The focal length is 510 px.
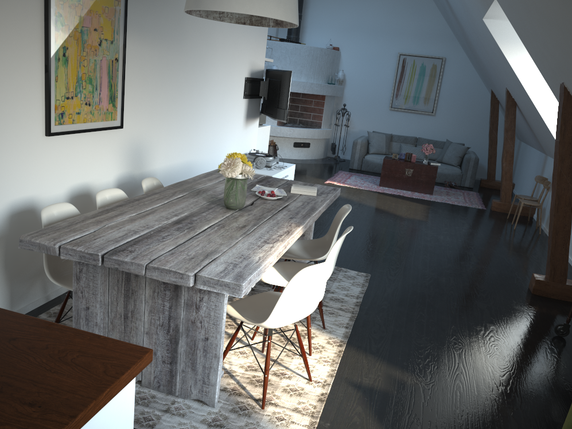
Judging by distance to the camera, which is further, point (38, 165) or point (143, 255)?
point (38, 165)

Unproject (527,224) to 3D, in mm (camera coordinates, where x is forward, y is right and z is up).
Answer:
(7370, 3491, -141)

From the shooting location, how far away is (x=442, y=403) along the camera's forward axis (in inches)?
112

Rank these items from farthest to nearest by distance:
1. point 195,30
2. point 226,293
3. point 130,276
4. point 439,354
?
point 195,30 > point 439,354 > point 130,276 > point 226,293

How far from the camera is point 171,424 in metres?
2.42

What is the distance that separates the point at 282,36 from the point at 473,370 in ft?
31.7

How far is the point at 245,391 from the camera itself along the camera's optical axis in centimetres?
273

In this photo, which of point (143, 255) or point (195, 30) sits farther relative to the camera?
point (195, 30)

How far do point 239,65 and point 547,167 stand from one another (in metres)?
4.85

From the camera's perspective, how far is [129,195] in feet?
13.9

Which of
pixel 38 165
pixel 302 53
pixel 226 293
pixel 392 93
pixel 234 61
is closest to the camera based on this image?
pixel 226 293

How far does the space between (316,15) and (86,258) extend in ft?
32.8

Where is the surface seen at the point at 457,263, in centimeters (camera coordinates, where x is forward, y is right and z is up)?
(527, 178, -50)

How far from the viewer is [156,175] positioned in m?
4.59

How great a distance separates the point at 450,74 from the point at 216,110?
678 cm

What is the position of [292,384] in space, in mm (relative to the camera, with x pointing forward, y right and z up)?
(2838, 38, -948)

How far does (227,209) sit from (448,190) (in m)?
6.87

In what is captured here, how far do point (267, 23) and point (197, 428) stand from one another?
98.6 inches

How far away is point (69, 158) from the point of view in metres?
3.42

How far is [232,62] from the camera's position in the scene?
5.81m

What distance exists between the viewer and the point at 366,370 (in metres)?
3.08

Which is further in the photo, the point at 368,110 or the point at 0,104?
the point at 368,110

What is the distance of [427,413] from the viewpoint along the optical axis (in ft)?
8.97
